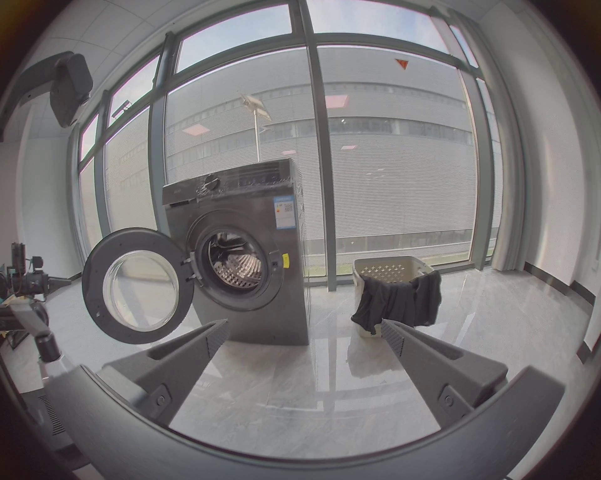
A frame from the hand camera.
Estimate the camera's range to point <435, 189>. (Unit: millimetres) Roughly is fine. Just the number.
1049
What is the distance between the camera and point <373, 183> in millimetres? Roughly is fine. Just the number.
1096
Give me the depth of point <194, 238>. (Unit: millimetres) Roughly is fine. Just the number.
608
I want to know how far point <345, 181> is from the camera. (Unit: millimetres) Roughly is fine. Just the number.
1115
